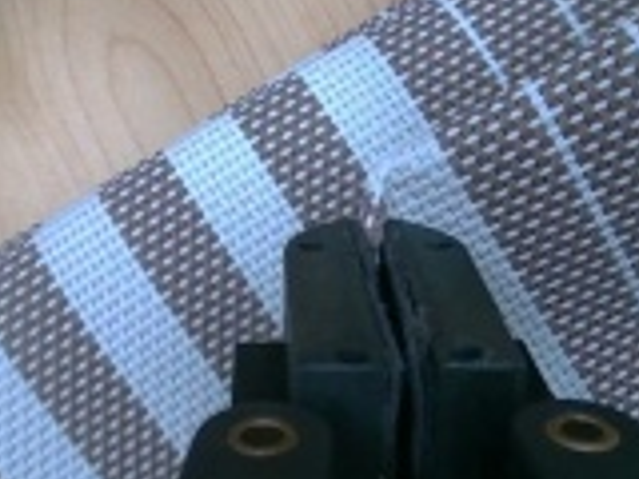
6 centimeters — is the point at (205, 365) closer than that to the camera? no
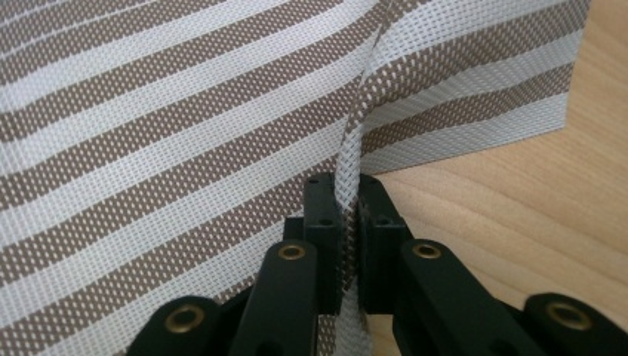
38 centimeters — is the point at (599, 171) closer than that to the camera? yes
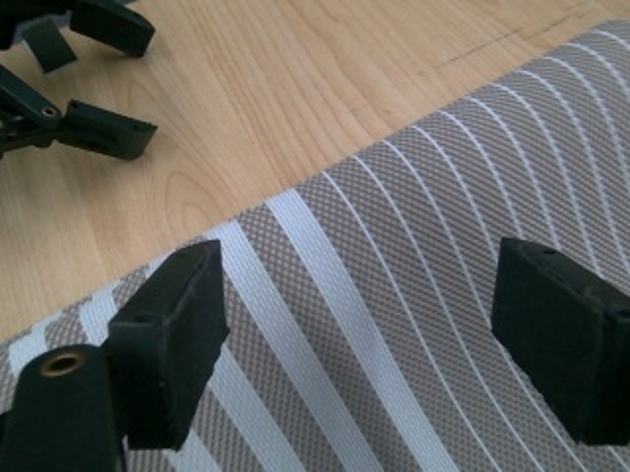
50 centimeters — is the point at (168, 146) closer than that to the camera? yes
